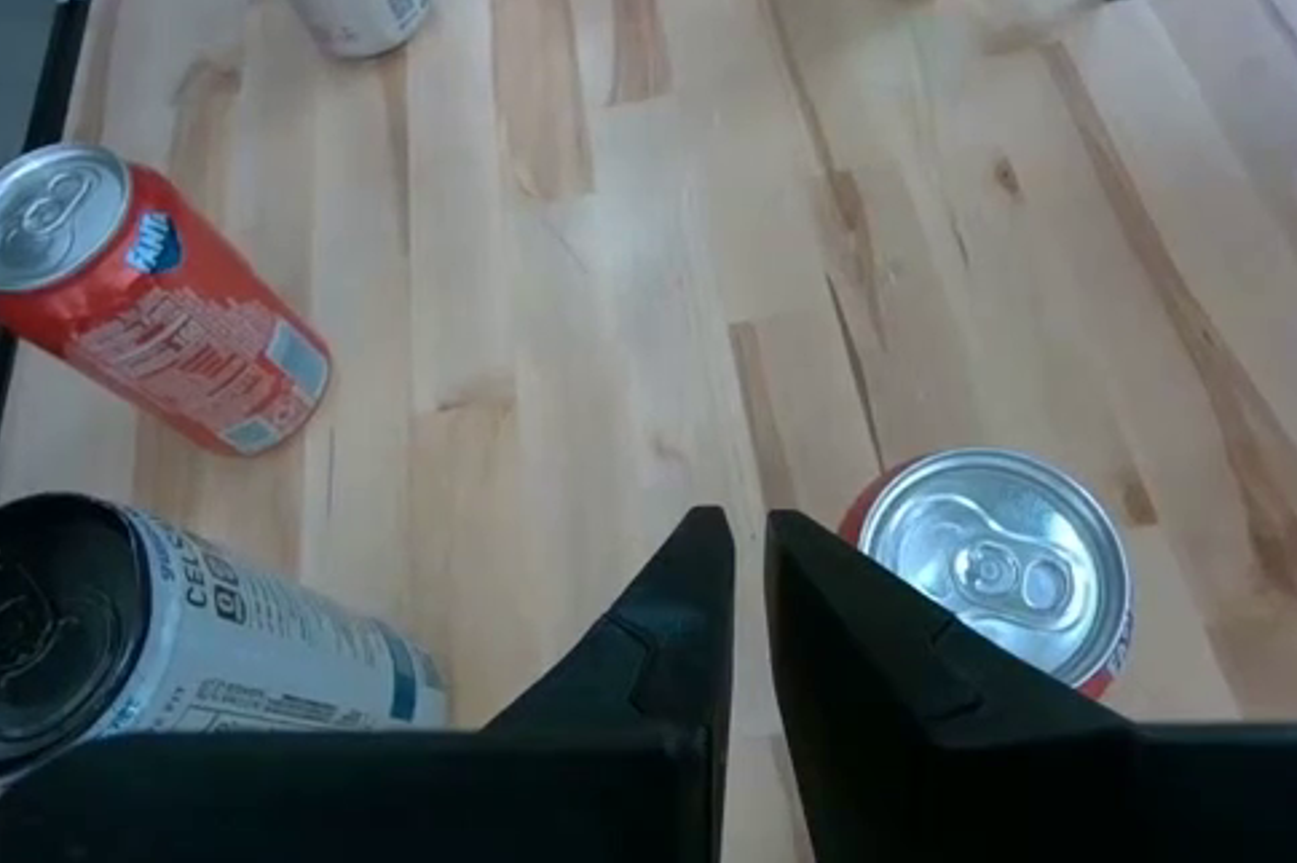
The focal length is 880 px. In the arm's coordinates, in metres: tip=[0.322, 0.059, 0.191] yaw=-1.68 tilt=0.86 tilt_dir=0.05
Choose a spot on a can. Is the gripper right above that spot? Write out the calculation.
Can: pixel (116, 280)
Where the gripper would land: (829, 745)
Offset right in the image ≈ -0.195 m
Offset up in the image ≈ 0.116 m
Image right, in the arm's axes = (cos(yaw), sin(yaw)) = (cos(-1.68), sin(-1.68)) = (-0.109, -0.994)
Image up, in the arm's axes = (-sin(yaw), cos(yaw)) = (0.994, -0.109)
Move = offset right * image right + offset up * image up = -0.195 * (-0.109, -0.994) + 0.116 * (0.994, -0.109) = (0.137, 0.181) m
Target = tip + move = (0.322, 0.059) + (0.137, 0.181) = (0.459, 0.240) m
Length of the move = sqrt(0.137^2 + 0.181^2) = 0.227 m
Lined up (within 0.02 m)? 0.227 >= 0.02, so no
